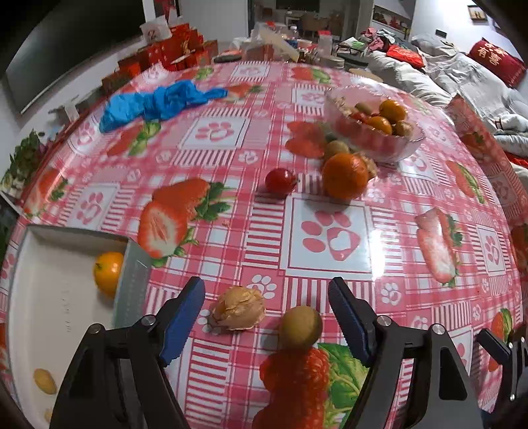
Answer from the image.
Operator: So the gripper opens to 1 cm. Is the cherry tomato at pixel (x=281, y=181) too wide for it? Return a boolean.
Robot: true
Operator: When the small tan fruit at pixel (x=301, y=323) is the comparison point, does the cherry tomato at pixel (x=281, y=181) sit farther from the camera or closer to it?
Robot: farther
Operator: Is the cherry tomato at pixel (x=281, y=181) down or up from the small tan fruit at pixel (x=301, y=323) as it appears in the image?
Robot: up
